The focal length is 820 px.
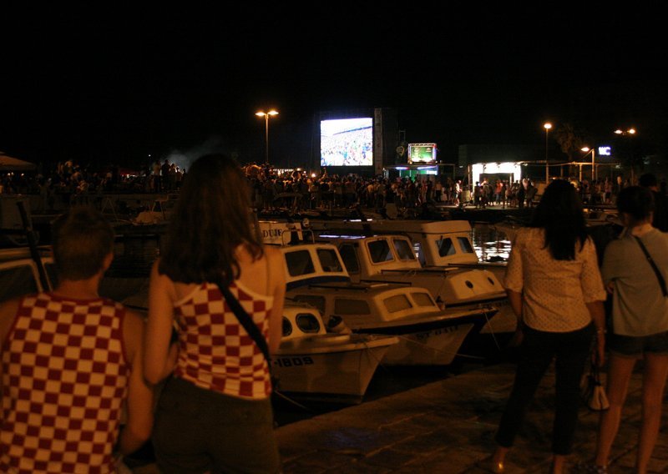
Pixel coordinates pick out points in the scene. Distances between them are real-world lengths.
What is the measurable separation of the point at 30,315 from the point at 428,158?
250 ft

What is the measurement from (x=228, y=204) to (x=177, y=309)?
1.46 feet

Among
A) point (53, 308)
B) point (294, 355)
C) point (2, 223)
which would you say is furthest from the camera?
point (2, 223)

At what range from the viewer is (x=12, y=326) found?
2.90 metres

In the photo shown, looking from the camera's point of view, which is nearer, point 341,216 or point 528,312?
point 528,312

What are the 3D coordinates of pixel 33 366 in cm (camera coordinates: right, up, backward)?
(-106, -46, -289)

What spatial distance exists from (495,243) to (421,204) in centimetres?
1207

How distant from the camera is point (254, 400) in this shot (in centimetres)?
315

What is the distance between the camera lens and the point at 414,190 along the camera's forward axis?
4919 centimetres

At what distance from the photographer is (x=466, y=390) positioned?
28.5 feet

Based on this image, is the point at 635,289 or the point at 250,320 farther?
the point at 635,289

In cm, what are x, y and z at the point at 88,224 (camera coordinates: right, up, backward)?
(-89, 4, -300)

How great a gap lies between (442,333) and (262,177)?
1164 inches

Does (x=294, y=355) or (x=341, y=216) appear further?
(x=341, y=216)

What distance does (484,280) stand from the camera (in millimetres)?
15727

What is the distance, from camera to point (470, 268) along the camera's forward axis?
16.6 metres

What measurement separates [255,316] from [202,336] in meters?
0.21

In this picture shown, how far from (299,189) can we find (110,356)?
36701 mm

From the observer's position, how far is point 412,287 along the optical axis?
13977mm

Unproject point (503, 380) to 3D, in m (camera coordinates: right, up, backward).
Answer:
(1.89, -1.61, -9.19)

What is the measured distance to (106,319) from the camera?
292cm

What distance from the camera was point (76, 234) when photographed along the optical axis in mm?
2965

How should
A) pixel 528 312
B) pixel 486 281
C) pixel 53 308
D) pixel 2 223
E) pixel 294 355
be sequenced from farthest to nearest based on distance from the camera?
pixel 2 223 → pixel 486 281 → pixel 294 355 → pixel 528 312 → pixel 53 308
